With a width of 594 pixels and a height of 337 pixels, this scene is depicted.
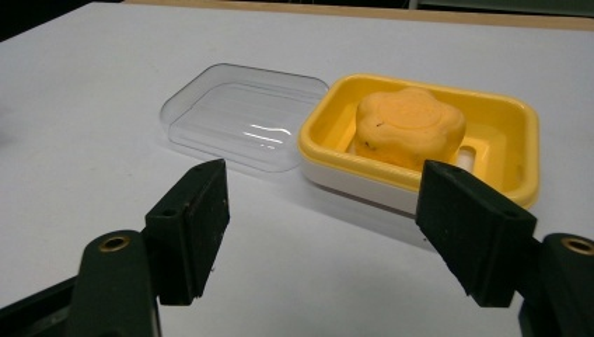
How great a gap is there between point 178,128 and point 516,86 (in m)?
0.291

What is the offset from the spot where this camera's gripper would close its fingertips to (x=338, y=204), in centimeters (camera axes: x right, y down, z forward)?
(1.8, 1.6, 8.0)

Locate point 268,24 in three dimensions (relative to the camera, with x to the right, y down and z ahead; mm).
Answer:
(-37, -189, 400)

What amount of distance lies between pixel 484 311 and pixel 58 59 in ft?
1.707

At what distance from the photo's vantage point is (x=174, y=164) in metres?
0.234

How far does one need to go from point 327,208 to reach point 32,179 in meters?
0.236

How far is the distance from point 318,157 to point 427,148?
5.9 cm

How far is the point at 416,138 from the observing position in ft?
0.533

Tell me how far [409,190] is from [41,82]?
1.404 ft

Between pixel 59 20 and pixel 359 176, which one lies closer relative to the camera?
pixel 359 176

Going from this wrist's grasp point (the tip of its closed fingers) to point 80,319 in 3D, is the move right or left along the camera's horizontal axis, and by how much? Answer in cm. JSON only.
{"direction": "left", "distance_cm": 4.2}

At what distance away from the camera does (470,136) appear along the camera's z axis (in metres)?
0.205

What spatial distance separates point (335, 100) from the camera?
21.7 cm

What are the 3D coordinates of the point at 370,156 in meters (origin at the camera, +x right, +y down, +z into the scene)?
(0.042, -0.007, 0.174)

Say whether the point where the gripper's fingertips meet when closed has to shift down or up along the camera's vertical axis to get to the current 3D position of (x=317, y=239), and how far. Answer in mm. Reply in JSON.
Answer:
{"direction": "down", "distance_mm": 35}

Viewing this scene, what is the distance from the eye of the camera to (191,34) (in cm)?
40.6

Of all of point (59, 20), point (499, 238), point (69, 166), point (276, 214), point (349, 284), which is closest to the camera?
point (499, 238)

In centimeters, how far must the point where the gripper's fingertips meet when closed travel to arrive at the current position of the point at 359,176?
6.2

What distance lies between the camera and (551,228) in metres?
0.167

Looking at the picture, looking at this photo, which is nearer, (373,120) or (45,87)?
(373,120)

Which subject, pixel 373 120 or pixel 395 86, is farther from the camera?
pixel 395 86

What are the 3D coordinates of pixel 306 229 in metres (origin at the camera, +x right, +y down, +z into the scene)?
(0.006, 0.037, 0.183)

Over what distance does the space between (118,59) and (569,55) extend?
0.485m

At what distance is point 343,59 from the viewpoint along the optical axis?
1.034 ft

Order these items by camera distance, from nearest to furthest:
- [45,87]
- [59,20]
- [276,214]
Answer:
[276,214]
[45,87]
[59,20]

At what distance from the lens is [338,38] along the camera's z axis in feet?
1.148

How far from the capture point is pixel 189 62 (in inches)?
13.81
